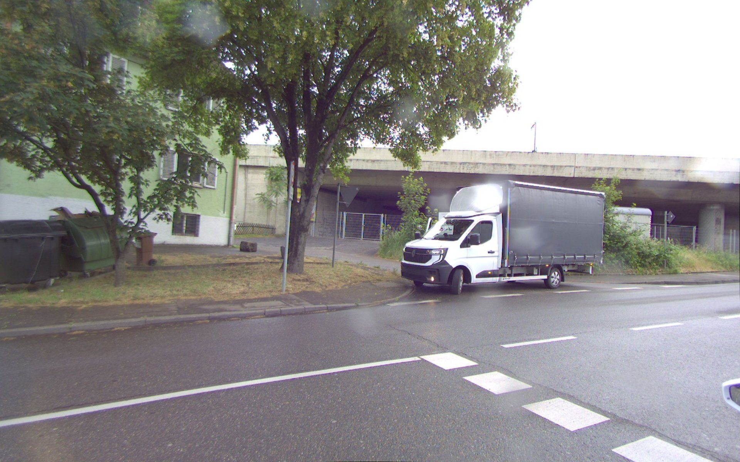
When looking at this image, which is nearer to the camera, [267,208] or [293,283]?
[293,283]

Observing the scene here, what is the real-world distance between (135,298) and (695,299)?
1369 centimetres

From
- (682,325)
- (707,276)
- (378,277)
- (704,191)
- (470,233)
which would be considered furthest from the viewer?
(704,191)

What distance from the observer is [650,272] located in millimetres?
17125

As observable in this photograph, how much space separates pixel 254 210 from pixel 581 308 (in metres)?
28.5

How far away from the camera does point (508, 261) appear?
1146cm

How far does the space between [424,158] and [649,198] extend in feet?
64.4

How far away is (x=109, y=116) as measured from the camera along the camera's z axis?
642cm

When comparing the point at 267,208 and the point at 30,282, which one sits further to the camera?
the point at 267,208

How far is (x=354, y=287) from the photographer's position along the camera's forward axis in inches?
404

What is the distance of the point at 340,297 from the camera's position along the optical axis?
886cm

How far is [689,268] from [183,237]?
24342 mm

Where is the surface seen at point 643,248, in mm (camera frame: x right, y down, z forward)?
(12959, 687, 18159)

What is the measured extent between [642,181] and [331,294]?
30.8 meters

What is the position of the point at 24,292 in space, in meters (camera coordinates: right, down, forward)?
(-6.99, 1.13, 7.61)

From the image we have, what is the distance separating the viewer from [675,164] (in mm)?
27633

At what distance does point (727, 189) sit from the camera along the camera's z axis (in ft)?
96.7

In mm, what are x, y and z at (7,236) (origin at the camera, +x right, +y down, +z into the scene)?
(-7237, 63, 7511)

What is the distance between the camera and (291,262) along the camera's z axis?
36.4 feet

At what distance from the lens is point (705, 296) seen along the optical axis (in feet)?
34.8

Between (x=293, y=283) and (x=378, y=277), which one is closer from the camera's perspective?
(x=293, y=283)

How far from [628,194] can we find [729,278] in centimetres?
1557

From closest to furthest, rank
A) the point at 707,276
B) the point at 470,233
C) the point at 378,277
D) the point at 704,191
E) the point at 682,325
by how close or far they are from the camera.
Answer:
the point at 682,325
the point at 470,233
the point at 378,277
the point at 707,276
the point at 704,191
